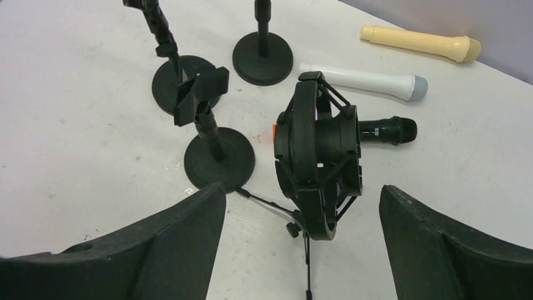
If the gripper swept sideways toward the black microphone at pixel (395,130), which of its sides, left or right, would the gripper reach last, as seen from the camera?
Answer: Right
Which side of the gripper, from the camera's view, would a correct description put the black microphone on, right or left?
Answer: Right
